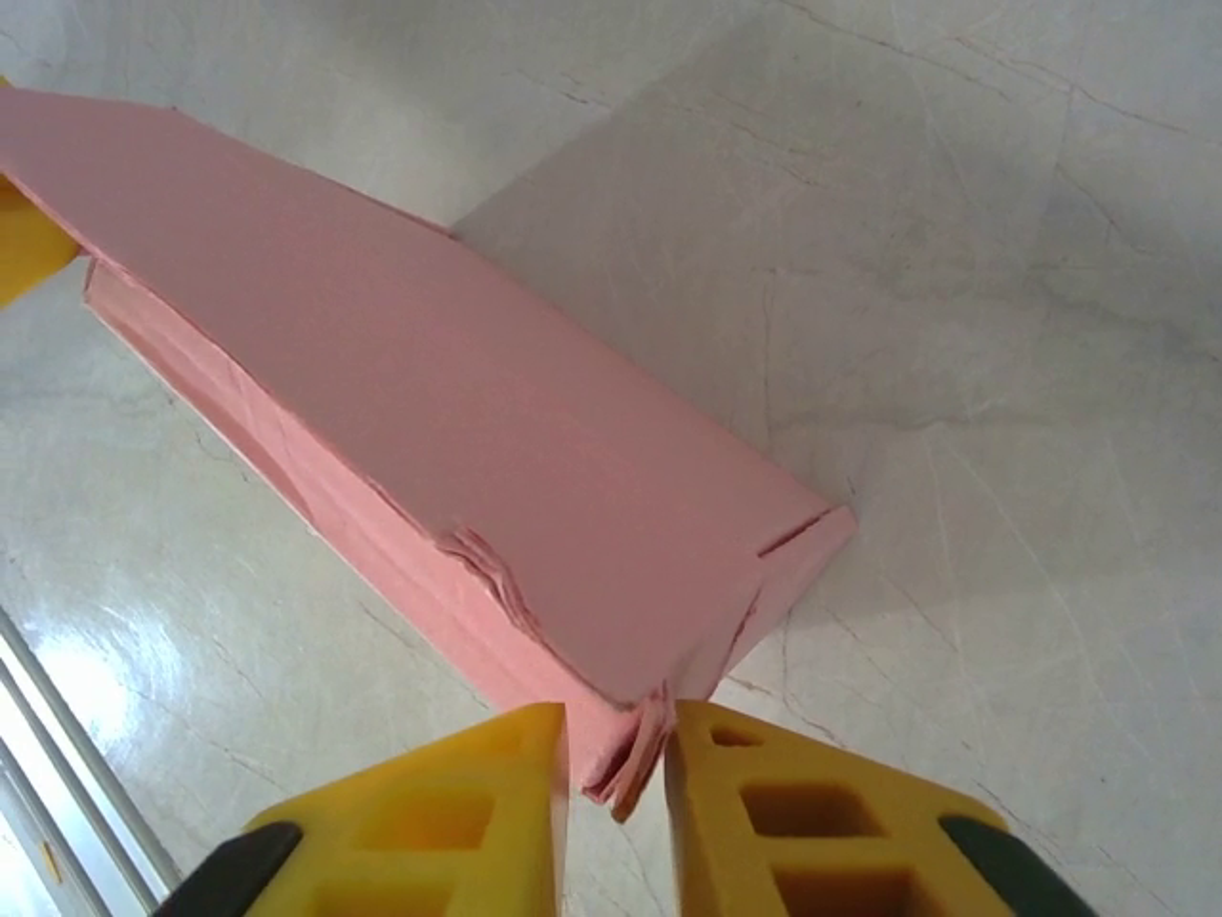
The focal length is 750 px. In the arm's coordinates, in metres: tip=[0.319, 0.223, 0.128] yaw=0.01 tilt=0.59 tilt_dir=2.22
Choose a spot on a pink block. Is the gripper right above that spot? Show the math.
Pink block: pixel (592, 549)
Where the gripper would land: (774, 591)
Error right in the image ≈ -0.003 m
Error up in the image ≈ 0.024 m
Image right, in the arm's axes = (cos(yaw), sin(yaw)) = (cos(0.01), sin(0.01)) = (1.000, 0.010)
Image up, in the arm's axes = (-sin(yaw), cos(yaw)) = (-0.010, 1.000)
Move = error right × image right + error up × image up = -0.003 × (1.000, 0.010) + 0.024 × (-0.010, 1.000) = (-0.003, 0.024) m
Target = tip + move = (0.319, 0.223) + (-0.003, 0.024) = (0.316, 0.247) m
Distance to move = √((-0.003)² + 0.024²) = 0.024 m
Lined up (within 0.02 m)? 0.024 ≥ 0.02, so no
